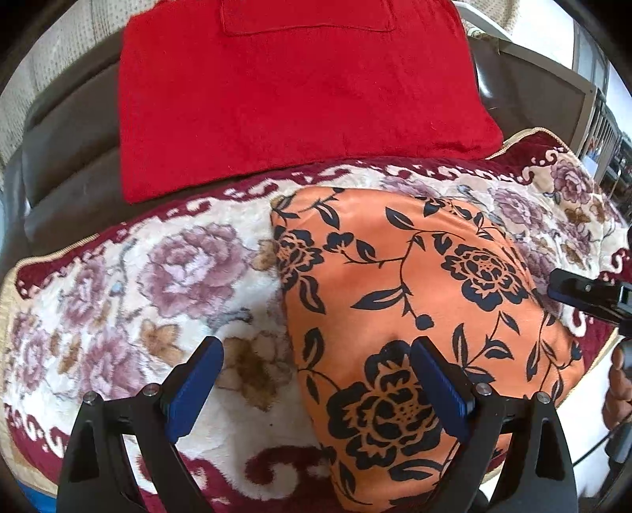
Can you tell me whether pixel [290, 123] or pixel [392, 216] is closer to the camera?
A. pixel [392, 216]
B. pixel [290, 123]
A.
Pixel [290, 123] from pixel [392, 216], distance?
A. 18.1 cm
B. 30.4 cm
B.
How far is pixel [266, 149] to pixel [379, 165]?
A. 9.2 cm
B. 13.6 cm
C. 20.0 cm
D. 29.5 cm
C.
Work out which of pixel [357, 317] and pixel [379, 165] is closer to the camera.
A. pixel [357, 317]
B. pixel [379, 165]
A.
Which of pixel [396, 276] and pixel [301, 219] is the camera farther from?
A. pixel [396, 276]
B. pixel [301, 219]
B.
